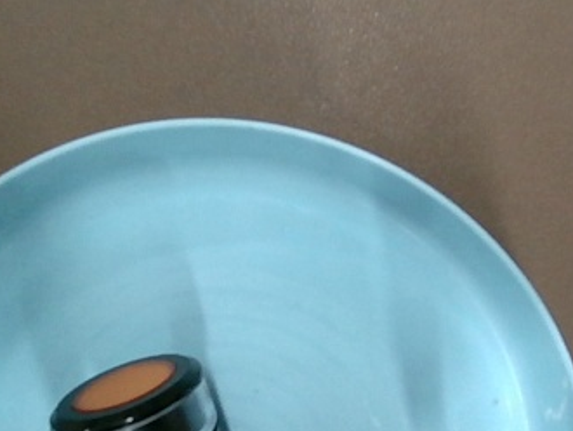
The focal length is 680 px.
Let me know the depth of the surface at (219, 232). (in m)
0.171
How far does the camera sit from the surface at (490, 195) (m)?
0.173
Depth to the surface at (216, 32), please. (in m)
0.175
Can you see whether the surface at (436, 183) or the surface at (136, 388) is farther from the camera?
surface at (436, 183)
Not the pixel distance, the real one: how far is the surface at (325, 318) from the surface at (219, 232) (m)?
0.035
How far apart, point to point, are the surface at (467, 310) and the surface at (136, 388) (m)?
0.082
Is it more than 0.23 metres from the camera to the surface at (325, 318)?
no
